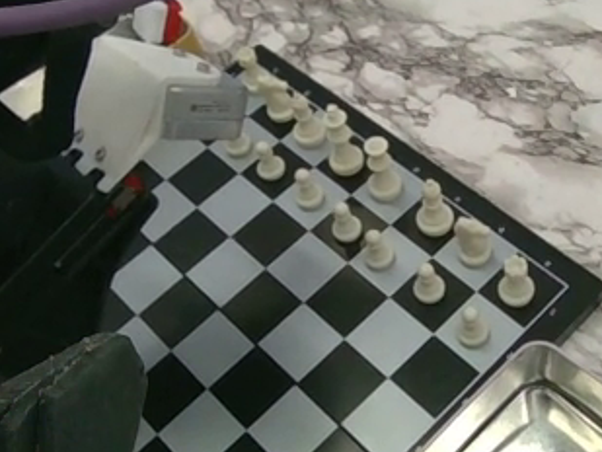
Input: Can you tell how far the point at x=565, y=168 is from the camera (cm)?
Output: 47.0
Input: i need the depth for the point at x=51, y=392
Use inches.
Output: 4.7
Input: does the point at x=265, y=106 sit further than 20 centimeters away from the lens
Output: Yes
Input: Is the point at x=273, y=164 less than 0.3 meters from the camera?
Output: No
